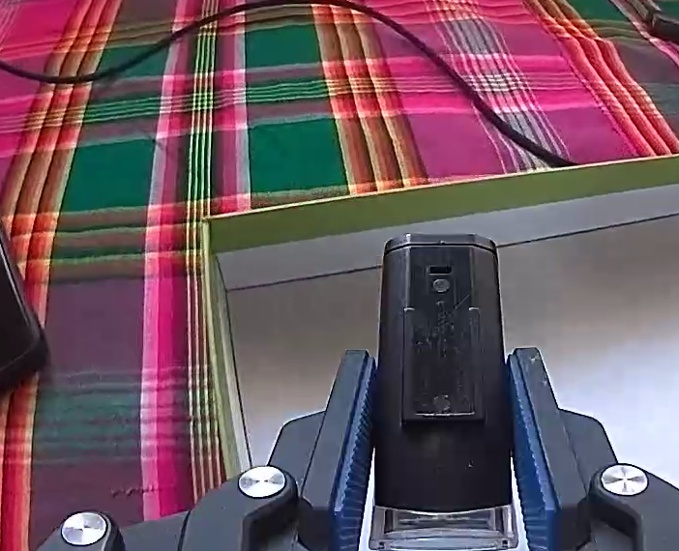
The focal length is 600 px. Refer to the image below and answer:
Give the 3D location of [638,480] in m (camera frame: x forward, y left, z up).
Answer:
(0.075, -0.042, -0.031)

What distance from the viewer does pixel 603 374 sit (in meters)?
0.174

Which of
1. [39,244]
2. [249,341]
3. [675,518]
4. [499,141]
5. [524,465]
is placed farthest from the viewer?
[499,141]

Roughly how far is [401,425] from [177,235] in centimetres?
12.7

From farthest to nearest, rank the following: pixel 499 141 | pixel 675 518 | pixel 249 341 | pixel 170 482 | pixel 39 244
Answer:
1. pixel 499 141
2. pixel 39 244
3. pixel 249 341
4. pixel 170 482
5. pixel 675 518

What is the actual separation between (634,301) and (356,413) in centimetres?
13.2

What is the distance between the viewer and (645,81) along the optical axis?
27.1cm

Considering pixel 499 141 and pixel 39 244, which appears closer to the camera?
pixel 39 244

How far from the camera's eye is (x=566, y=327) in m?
0.184

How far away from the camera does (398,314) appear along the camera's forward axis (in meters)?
0.120

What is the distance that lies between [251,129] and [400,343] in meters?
0.150

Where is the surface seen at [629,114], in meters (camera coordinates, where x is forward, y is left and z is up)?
(0.253, -0.138, 0.076)

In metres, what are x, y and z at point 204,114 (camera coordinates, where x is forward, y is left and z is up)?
(0.245, 0.059, 0.067)

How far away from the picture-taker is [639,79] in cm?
27.2

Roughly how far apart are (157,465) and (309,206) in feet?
0.286

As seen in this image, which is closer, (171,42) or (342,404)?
(342,404)

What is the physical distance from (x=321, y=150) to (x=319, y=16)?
0.338ft

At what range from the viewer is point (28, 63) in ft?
0.888

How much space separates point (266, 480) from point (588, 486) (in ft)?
0.154

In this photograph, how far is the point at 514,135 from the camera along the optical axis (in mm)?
237

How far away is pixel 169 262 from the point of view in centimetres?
20.1

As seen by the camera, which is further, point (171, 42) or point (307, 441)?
point (171, 42)

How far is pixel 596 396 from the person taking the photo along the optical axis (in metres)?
0.169
